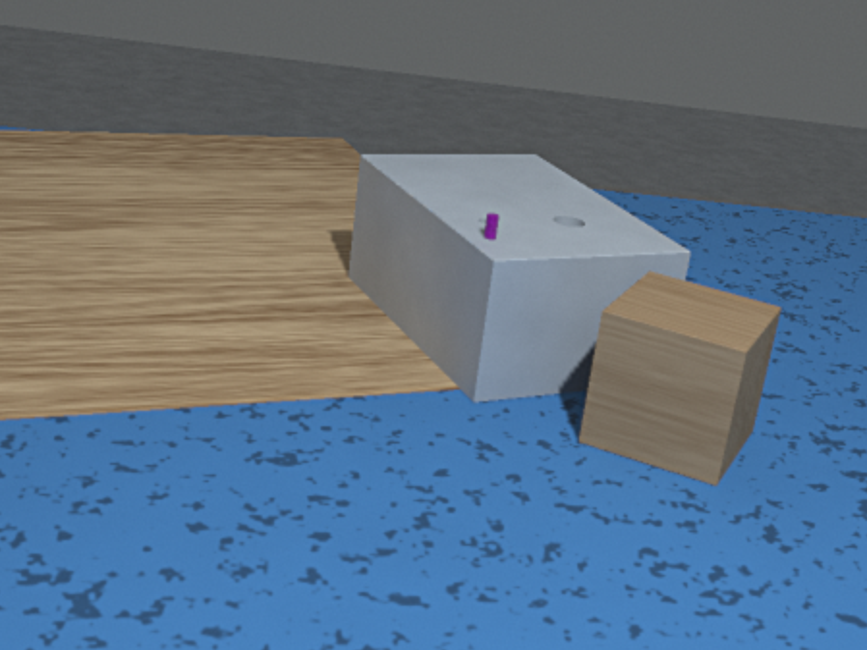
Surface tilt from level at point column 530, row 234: 0°
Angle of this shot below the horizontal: 23°
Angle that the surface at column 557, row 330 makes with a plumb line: 0°
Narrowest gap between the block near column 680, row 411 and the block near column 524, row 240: 6 mm
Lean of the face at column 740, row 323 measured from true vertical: 90°
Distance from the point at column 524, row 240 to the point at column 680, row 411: 98 mm
